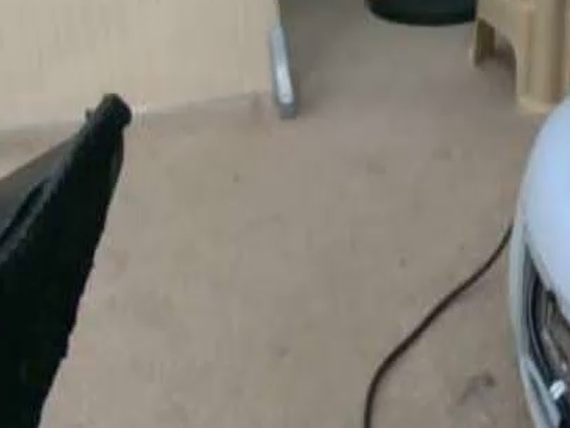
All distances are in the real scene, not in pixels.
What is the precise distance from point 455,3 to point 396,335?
1.087m

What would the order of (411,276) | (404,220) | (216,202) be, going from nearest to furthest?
(411,276), (404,220), (216,202)

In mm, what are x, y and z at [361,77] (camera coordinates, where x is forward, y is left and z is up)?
(1452, -170, 223)

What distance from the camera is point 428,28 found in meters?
1.665

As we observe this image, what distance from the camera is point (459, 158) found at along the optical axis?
3.662 feet

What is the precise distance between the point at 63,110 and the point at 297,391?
2.838 feet

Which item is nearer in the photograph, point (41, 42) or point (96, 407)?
point (96, 407)

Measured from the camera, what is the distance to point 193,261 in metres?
0.979

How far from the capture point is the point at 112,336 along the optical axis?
34.54 inches

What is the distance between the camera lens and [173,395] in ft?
2.556

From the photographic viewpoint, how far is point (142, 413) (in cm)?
76.4

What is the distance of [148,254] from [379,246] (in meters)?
0.332

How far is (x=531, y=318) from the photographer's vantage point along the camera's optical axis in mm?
601

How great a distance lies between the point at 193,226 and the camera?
1054 millimetres

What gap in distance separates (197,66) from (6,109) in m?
0.380

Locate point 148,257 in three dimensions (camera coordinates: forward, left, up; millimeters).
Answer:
(1008, 191, -45)

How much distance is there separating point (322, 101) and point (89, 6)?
47.6 cm

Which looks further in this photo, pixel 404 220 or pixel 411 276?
pixel 404 220

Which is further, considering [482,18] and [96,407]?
[482,18]

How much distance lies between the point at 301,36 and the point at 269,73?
0.337 metres

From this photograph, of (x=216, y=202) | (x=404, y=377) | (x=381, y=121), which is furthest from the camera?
(x=381, y=121)

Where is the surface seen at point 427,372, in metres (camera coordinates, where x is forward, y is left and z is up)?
(0.739, -0.157, -0.130)

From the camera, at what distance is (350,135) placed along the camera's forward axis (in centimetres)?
123.4
